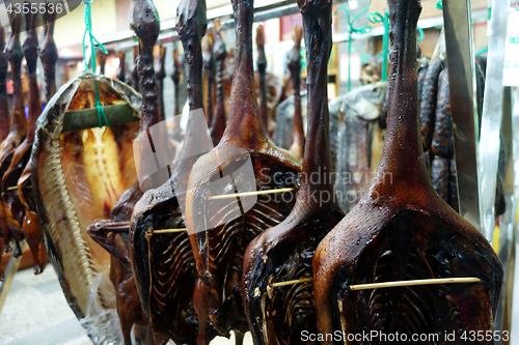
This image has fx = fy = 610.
How long is the hanging dried duck located at <25, 176> in reality?
(A) 873 mm
(B) 500 mm
(C) 1526 mm
B
